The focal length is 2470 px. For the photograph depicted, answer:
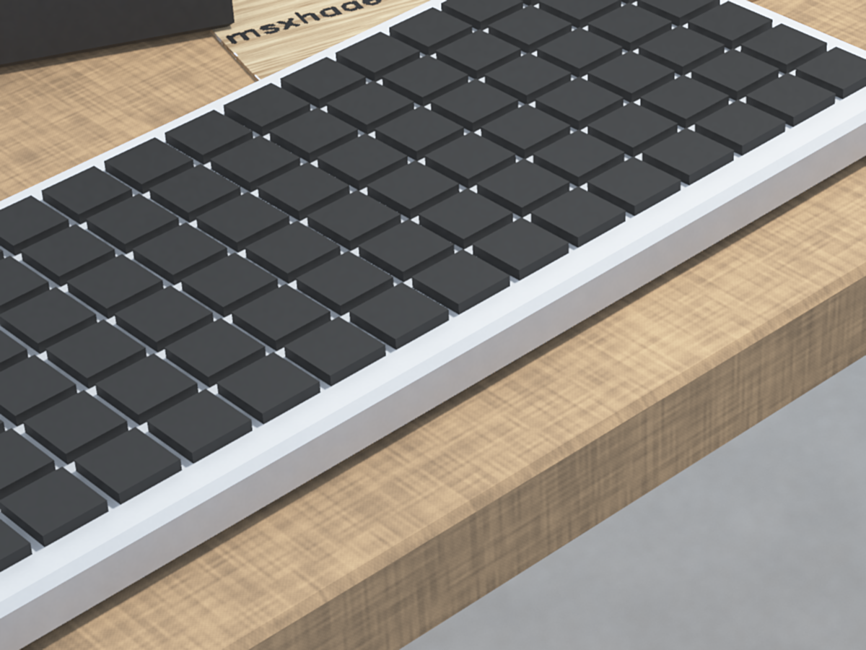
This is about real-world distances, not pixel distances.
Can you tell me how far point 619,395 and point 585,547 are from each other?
98.9cm

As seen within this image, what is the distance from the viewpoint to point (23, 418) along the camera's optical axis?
21.05 inches

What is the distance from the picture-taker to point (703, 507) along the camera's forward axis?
156.4 cm

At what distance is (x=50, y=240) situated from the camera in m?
0.589

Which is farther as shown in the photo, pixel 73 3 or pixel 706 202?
pixel 73 3

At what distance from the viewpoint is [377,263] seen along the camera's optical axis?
578 mm

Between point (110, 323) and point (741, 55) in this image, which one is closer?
point (110, 323)

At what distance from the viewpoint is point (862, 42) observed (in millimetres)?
685

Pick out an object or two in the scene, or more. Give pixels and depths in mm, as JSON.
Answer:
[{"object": "keyboard", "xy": [366, 255], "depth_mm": 580}]

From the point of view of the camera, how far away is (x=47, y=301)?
0.568 meters

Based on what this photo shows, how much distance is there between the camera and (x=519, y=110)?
2.061ft

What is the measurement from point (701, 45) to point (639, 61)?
18 mm

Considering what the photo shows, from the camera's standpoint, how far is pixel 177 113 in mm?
673

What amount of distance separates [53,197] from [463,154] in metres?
0.101

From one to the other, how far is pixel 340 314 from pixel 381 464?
40mm

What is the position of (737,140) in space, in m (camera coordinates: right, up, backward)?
(0.075, 0.046, -0.611)

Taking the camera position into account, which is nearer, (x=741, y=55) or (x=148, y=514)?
(x=148, y=514)

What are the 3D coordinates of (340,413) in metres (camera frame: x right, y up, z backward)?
(-0.020, -0.019, -0.533)
